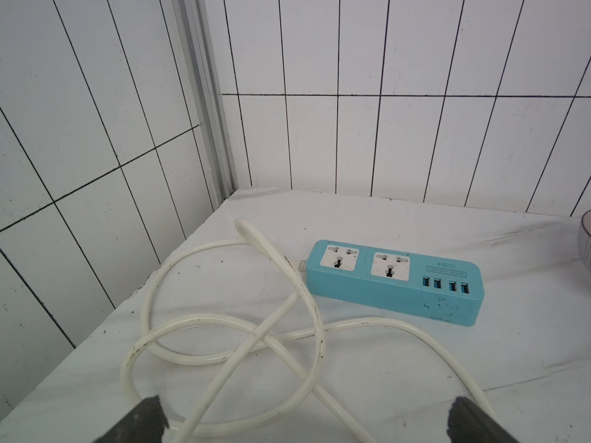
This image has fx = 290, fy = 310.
1. From end to end, how long is the teal strip?
Options: 284 millimeters | 150 millimeters | 540 millimeters
150 millimeters
2. What's the minimum gripper opening that fits around the teal strip?
Options: 34 millimeters | 55 millimeters
55 millimeters
